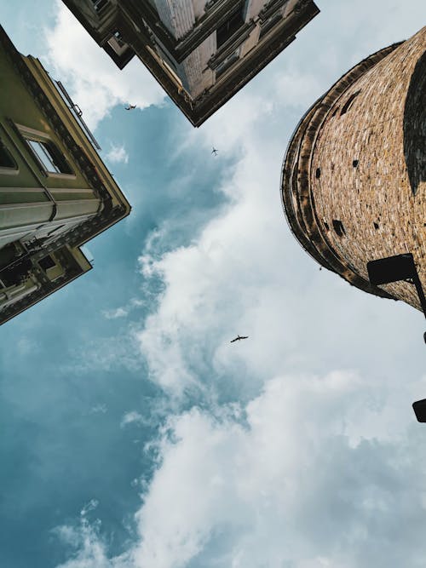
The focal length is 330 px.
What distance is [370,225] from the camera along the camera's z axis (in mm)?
9164

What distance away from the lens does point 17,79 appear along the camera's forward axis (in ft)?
43.0

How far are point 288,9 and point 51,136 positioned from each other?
13.4 metres

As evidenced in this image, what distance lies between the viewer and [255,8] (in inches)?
562

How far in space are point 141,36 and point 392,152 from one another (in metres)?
12.9

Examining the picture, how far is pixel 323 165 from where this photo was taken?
11.5 meters

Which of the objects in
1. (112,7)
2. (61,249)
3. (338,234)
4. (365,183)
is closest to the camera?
(365,183)

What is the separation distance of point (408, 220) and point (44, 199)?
1063 centimetres

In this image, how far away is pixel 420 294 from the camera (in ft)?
17.3

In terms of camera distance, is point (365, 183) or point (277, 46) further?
point (277, 46)

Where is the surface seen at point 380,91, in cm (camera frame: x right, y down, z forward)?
(462, -531, 913)

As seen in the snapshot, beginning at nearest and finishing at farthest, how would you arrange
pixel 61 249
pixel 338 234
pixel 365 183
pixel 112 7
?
pixel 365 183
pixel 338 234
pixel 112 7
pixel 61 249

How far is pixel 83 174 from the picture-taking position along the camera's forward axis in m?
15.4

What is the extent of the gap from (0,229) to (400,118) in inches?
407

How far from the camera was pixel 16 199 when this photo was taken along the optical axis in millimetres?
9344

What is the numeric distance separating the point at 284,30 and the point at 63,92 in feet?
40.2

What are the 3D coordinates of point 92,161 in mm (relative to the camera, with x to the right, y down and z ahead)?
(-5915, -6019, 16250)

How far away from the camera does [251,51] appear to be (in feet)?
59.3

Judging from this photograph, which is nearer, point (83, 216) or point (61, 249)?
point (83, 216)

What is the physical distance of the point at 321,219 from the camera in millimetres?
12328

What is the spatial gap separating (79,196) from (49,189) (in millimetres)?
2464

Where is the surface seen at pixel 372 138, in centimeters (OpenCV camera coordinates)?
(423, -386, 877)
